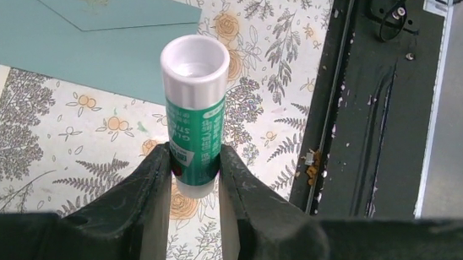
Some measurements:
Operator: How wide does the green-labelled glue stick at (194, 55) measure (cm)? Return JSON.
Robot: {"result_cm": 1.7}
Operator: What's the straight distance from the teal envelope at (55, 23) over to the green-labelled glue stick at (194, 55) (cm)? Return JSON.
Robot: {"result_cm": 29.2}
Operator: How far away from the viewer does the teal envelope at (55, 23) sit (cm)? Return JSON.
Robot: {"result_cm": 35.3}
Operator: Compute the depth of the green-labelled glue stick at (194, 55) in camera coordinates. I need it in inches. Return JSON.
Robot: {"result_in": 4.2}
